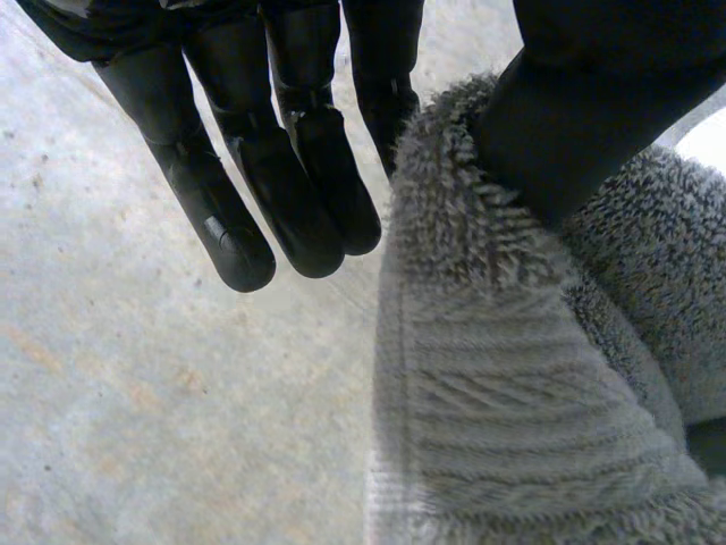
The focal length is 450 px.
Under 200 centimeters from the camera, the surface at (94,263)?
Yes.
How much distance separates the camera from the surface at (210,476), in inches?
~24.1 inches.
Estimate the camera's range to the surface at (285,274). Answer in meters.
~0.685 meters.
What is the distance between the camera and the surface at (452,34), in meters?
~0.818 meters.
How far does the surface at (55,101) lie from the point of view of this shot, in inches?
~27.1 inches.
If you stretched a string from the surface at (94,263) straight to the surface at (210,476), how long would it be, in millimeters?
~349 millimeters.
